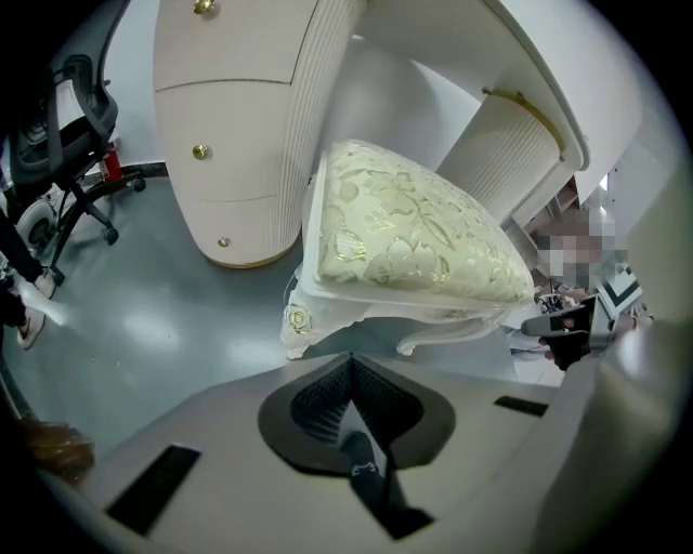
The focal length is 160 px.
Query: Can you estimate how far the spot at <305, 378> is from the spot at <361, 219>? Use inches.
Result: 3.3 in
Query: Need depth of the spot at <371, 207> from the camera. Use inches.
Result: 3.8 in
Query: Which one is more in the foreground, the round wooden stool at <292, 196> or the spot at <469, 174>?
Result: not visible
